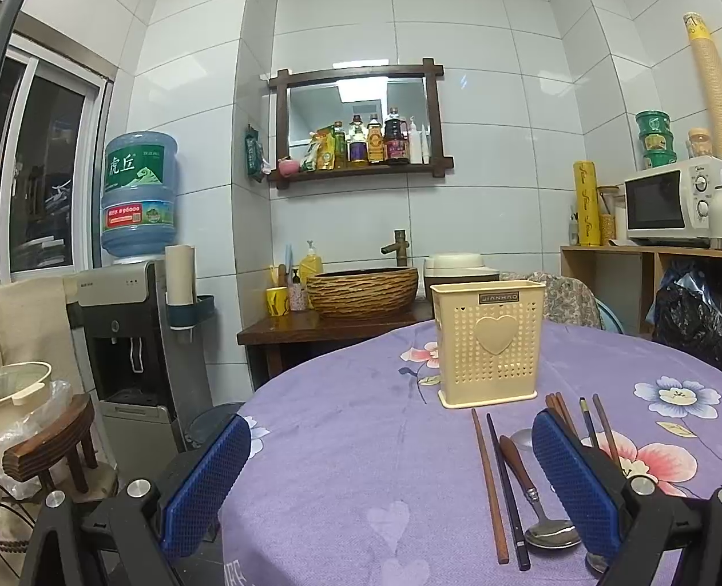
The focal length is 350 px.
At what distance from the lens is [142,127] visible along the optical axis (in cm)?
104.8

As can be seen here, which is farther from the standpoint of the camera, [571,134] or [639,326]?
[571,134]

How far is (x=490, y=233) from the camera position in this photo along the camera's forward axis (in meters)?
1.433

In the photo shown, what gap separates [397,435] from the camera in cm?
37.1

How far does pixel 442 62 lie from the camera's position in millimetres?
1352

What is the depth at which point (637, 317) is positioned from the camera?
1.069 meters

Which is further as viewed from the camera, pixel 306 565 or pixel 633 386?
pixel 633 386

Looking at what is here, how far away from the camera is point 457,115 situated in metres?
1.382

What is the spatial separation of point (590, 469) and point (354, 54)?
69.15 inches

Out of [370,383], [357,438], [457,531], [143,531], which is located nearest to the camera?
[143,531]

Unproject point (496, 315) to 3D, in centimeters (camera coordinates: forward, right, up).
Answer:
(40.4, 16.5, -2.7)

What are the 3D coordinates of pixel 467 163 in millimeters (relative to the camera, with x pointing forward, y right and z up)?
(1405, 452, 568)

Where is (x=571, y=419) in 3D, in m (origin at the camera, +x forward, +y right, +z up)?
(0.340, 0.245, -0.147)

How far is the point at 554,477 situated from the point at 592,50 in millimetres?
1823

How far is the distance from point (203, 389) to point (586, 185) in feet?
5.408

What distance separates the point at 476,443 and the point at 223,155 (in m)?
1.115

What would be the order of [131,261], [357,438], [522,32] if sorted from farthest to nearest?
[522,32]
[131,261]
[357,438]

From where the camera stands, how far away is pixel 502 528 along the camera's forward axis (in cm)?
20.4

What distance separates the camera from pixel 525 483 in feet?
0.818

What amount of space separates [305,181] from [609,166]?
133.6 cm

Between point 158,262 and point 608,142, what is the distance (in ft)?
5.744

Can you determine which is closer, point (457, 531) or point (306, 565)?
point (306, 565)

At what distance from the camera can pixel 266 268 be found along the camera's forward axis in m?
1.390
